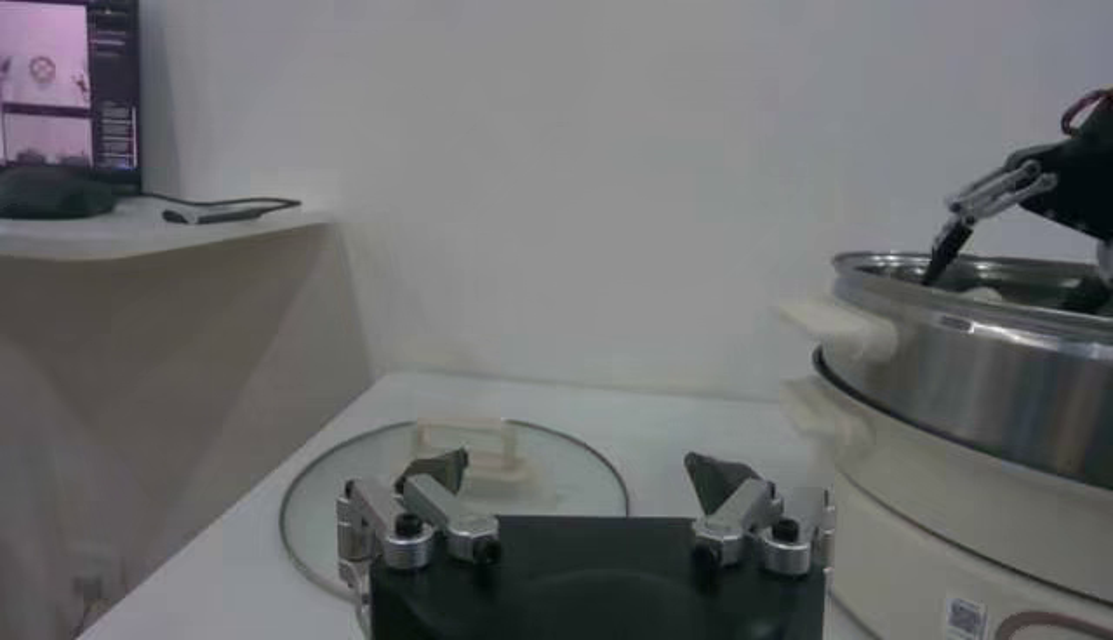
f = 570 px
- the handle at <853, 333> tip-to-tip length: 72 millimeters.
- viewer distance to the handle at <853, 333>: 314 millimeters.
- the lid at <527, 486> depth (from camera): 501 millimeters.
